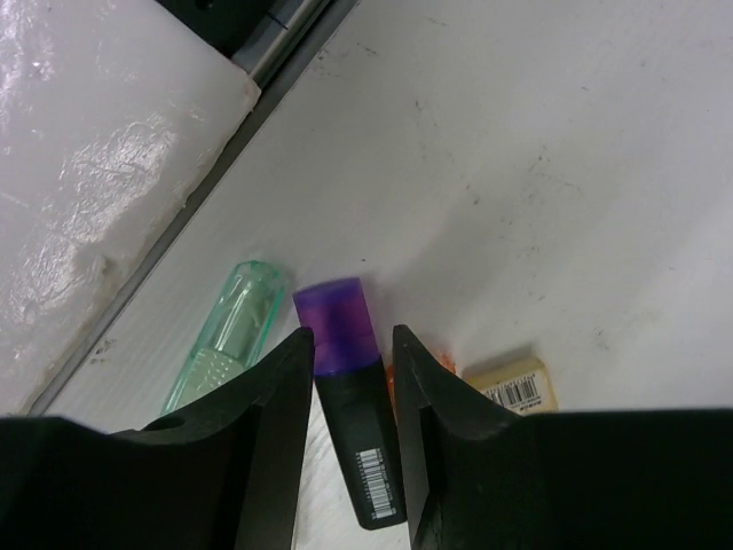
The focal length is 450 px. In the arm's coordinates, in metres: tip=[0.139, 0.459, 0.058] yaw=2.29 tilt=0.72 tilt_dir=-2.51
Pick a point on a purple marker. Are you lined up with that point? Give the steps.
Purple marker: pixel (349, 401)
Spot straight below the gripper: (351, 324)
Offset right in the image ≈ -0.002 m
Offset up in the image ≈ -0.031 m
Image right, in the arm's axes = (cos(yaw), sin(yaw)) = (cos(2.29), sin(2.29)) = (-0.659, 0.752)
Image up, in the arm's axes = (-sin(yaw), cos(yaw)) = (-0.752, -0.659)
Move = offset right * image right + offset up * image up = -0.002 * (-0.659, 0.752) + (-0.031) * (-0.752, -0.659) = (0.025, 0.019) m
Target = tip + move = (0.139, 0.459) + (0.025, 0.019) = (0.164, 0.478) m
Distance to move = sqrt(0.025^2 + 0.019^2) = 0.031 m
Lined up (within 0.02 m)? 0.031 >= 0.02, so no
